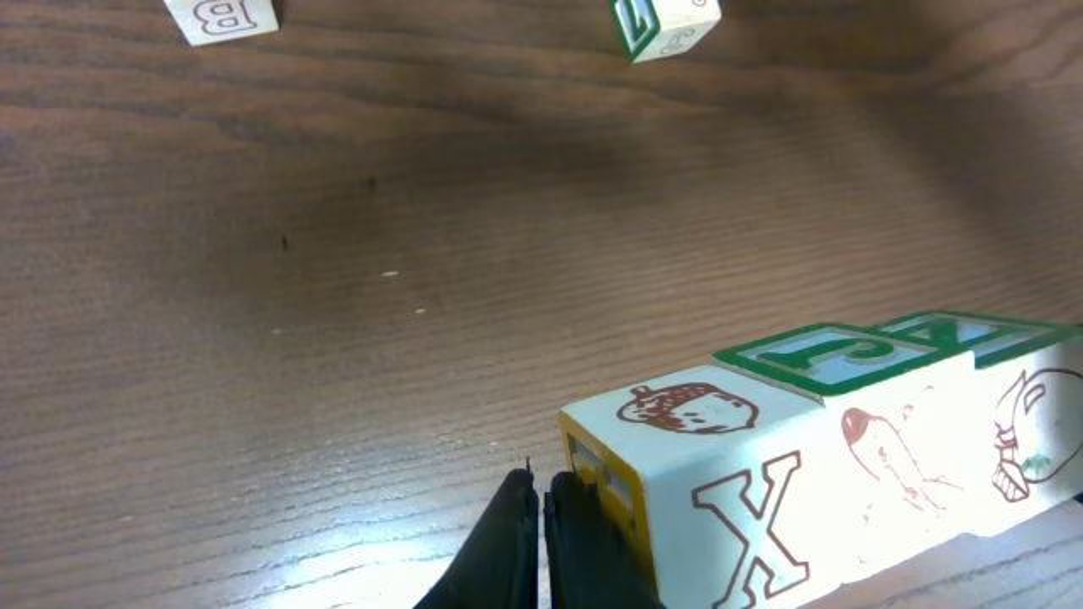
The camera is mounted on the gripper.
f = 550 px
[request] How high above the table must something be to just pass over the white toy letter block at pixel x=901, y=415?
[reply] Approximately 14.1 cm
